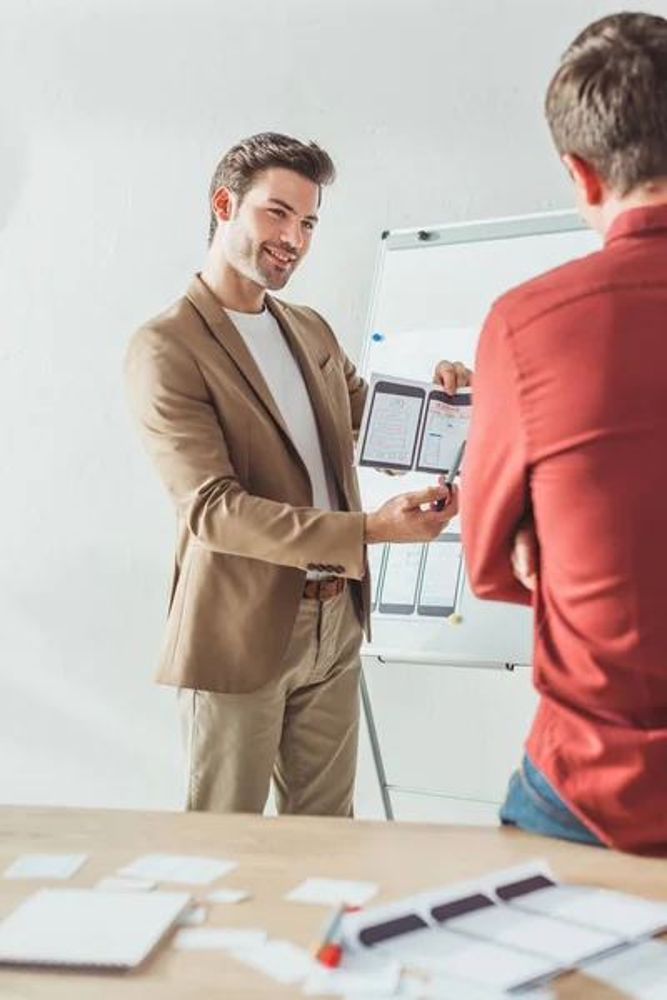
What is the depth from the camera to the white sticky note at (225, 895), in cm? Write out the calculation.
Opposite edges: (206, 895), (249, 896)
Physical size parallel to the image plane: about 4.3 cm
Size in the image = sqrt((249 - 206)^2 + (896 - 895)^2) = 43 px
Focal length: about 1160 px
Distance from the camera = focal length * physical size / size in the image = 1160 * 4.3 / 43 = 116.0 cm
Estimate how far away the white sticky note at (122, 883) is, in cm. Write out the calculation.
Opposite edges: (95, 884), (157, 885)
Physical size parallel to the image plane: about 6.4 cm
Size in the image = sqrt((157 - 95)^2 + (885 - 884)^2) = 62 px
Distance from the camera = focal length * physical size / size in the image = 1160 * 6.4 / 62 = 119.7 cm
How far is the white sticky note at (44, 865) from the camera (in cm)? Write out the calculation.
Opposite edges: (8, 867), (80, 867)
Physical size parallel to the image plane: about 8.0 cm
Size in the image = 80 - 8 = 72 px
Distance from the camera = focal length * physical size / size in the image = 1160 * 8.0 / 72 = 128.9 cm
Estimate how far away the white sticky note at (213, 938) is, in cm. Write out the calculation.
Opposite edges: (175, 935), (266, 939)
Physical size parallel to the image plane: about 8.3 cm
Size in the image = sqrt((266 - 175)^2 + (939 - 935)^2) = 91 px
Distance from the camera = focal length * physical size / size in the image = 1160 * 8.3 / 91 = 105.8 cm
